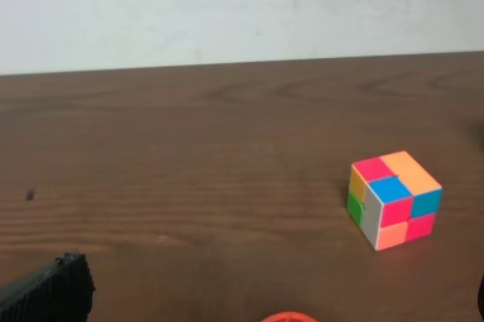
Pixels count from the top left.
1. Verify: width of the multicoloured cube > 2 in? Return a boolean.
true
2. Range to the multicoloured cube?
11.5 in
